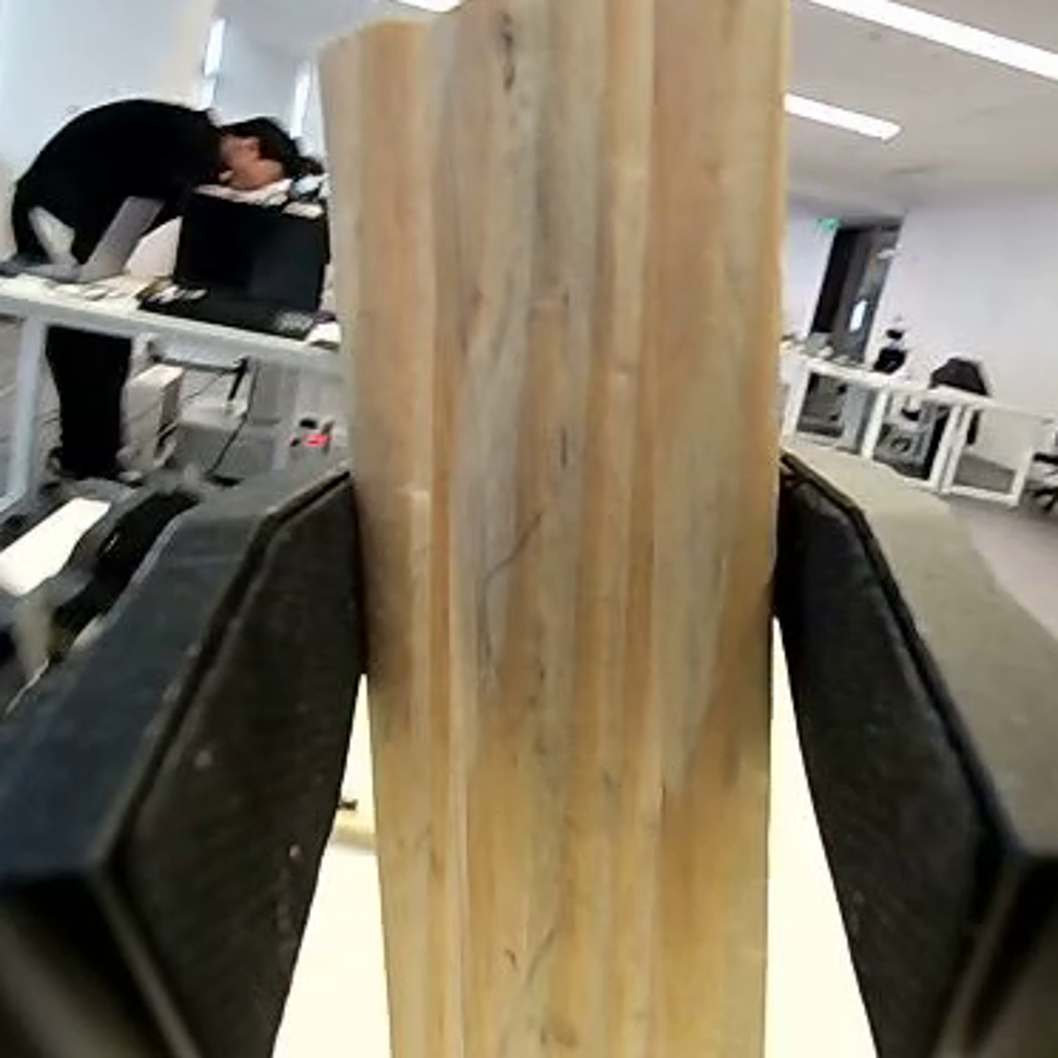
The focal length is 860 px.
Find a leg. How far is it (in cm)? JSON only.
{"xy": [561, 490], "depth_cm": 8.1}
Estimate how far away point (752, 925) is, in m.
0.090
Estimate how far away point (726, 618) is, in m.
0.082
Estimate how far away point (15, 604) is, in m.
0.298
